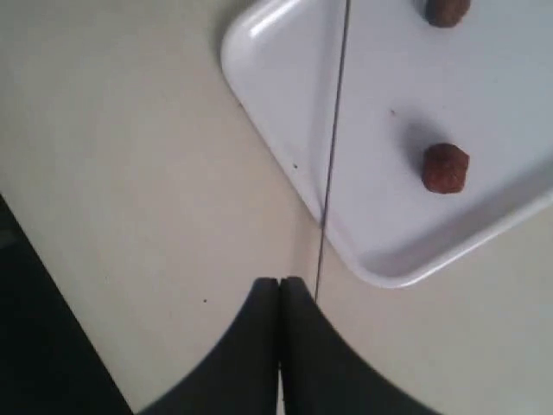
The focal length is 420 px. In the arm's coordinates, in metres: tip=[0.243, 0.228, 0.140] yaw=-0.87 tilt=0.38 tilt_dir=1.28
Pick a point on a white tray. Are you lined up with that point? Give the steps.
White tray: pixel (469, 86)
Spot straight below the gripper: (324, 236)
Error right in the image ≈ 0.082 m
Error up in the image ≈ 0.093 m
Image right, in the arm's axes = (cos(yaw), sin(yaw)) = (cos(-0.87), sin(-0.87)) = (0.645, -0.764)
Image up, in the arm's axes = (-sin(yaw), cos(yaw)) = (0.764, 0.645)
Move = error right * image right + error up * image up = 0.082 * (0.645, -0.764) + 0.093 * (0.764, 0.645) = (0.124, -0.003) m
Goal = tip + move = (0.243, 0.228) + (0.124, -0.003) = (0.367, 0.225) m
Distance to move = sqrt(0.124^2 + (-0.003)^2) = 0.124 m
Lined up (within 0.02 m)? 0.124 >= 0.02, so no
